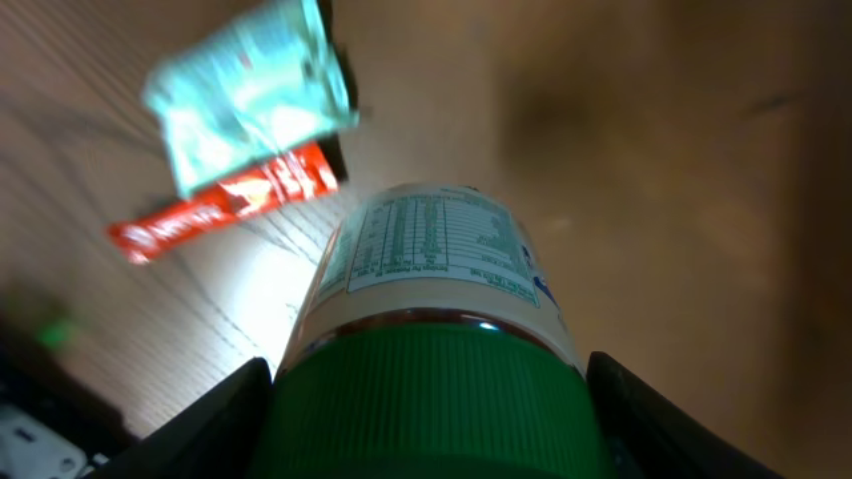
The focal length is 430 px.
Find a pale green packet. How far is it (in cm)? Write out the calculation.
Pixel: (246, 95)
Edges: (163, 127), (334, 53)
Size in pixels = √((334 - 163)² + (127 - 53)²) = 186 px
Actual size ≈ 10.9 cm
Distance from the camera = focal length · actual size / size in pixels = 430 · 10.9 / 186 = 25.2 cm
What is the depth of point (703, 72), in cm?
26.6
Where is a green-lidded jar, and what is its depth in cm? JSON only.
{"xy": [430, 385], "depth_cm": 6.1}
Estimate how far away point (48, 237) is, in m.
0.303
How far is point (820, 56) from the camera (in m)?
0.262
